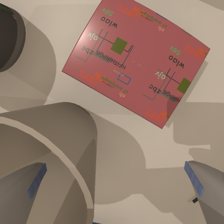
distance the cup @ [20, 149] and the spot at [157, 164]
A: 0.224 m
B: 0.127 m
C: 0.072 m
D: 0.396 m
B
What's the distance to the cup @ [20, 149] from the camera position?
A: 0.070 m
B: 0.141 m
B
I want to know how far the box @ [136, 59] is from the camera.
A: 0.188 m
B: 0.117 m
B
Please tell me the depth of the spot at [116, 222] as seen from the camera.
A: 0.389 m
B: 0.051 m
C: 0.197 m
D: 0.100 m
C
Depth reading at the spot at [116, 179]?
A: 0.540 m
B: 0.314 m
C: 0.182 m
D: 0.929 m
C
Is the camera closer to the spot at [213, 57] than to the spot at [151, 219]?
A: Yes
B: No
A
